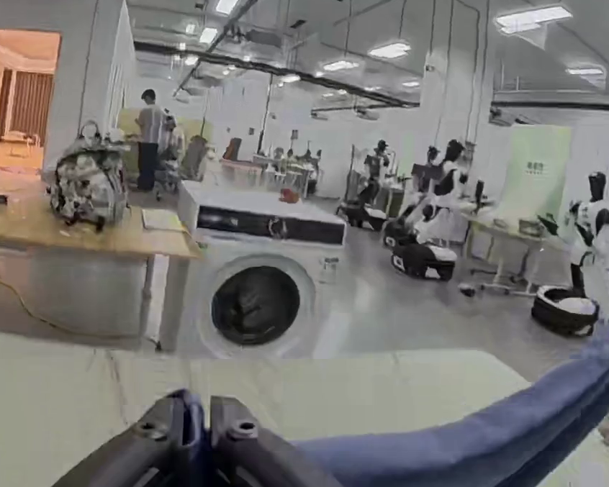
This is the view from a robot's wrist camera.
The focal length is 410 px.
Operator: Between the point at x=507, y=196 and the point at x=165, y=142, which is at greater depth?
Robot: point at x=165, y=142
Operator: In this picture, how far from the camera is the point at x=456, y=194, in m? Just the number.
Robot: 4.44
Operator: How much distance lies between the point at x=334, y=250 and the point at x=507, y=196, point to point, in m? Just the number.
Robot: 4.66
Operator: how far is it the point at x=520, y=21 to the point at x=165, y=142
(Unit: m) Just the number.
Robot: 5.61
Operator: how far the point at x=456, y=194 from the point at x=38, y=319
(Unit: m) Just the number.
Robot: 4.16
